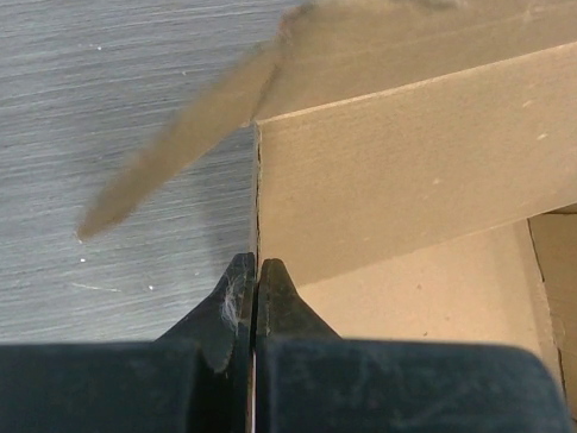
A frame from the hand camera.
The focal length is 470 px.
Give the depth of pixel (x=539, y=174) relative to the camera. 0.248 m
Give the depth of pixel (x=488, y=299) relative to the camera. 0.387 m
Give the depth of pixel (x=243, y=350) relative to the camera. 0.080 m
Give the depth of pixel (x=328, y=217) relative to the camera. 0.211 m
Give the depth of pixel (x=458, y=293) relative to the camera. 0.383 m
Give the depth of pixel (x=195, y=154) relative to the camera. 0.356 m
